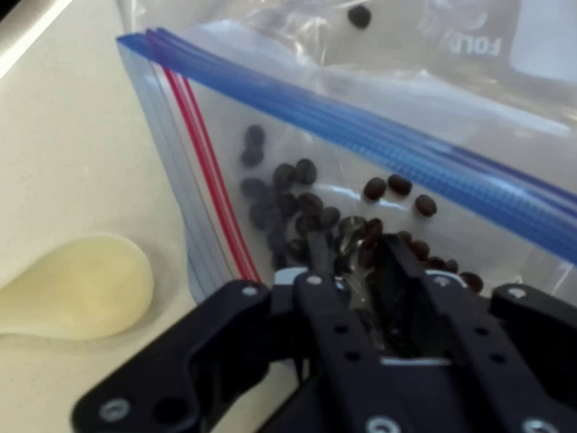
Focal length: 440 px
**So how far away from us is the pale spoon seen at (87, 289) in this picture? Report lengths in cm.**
About 15.4cm

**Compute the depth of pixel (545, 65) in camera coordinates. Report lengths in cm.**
About 20.9cm

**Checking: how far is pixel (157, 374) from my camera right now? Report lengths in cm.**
About 8.8cm

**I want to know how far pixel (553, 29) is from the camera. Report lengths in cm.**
About 21.1cm

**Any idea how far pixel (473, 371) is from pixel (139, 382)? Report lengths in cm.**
About 6.5cm

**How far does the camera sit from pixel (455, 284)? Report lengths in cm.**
About 12.8cm

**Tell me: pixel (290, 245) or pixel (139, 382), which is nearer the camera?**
Pixel (139, 382)

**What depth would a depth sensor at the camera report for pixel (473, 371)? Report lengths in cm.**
About 8.7cm

